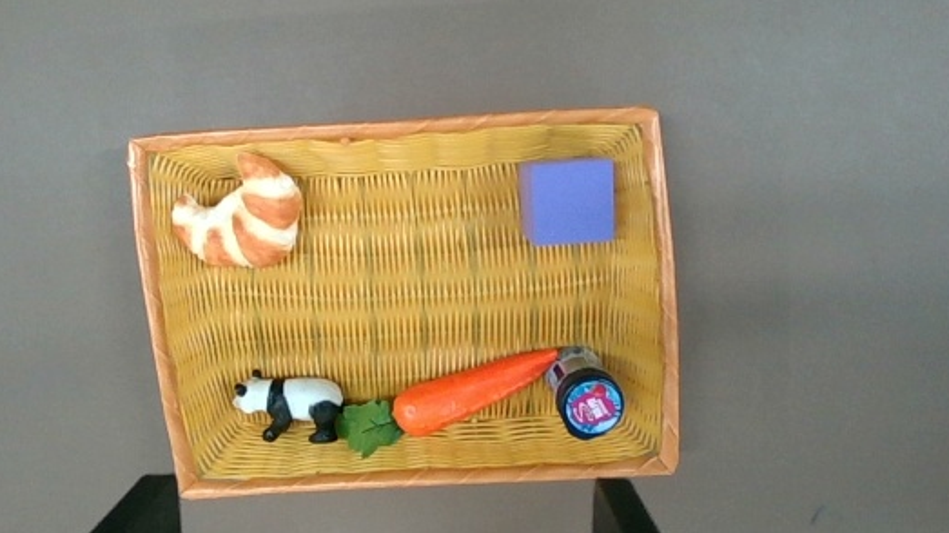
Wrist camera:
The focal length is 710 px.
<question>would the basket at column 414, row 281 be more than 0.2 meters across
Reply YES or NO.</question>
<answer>YES</answer>
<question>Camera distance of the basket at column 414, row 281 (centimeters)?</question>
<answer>Approximately 59.4 centimeters</answer>
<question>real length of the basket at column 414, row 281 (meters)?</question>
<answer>Approximately 0.400 meters</answer>
